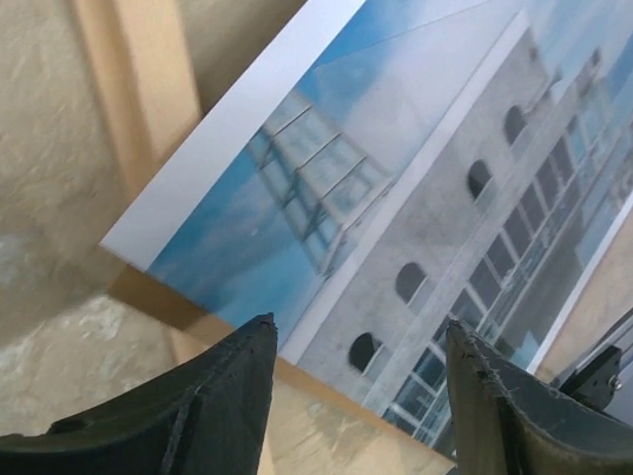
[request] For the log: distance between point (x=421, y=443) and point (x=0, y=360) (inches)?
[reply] 8.7 in
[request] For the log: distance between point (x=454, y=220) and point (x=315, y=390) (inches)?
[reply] 3.9 in
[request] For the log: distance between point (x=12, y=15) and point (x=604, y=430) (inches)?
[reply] 6.1 in
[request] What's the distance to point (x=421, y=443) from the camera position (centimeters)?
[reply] 29.2 cm
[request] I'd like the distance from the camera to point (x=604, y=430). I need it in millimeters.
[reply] 65 mm
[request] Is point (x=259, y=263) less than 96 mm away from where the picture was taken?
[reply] Nope
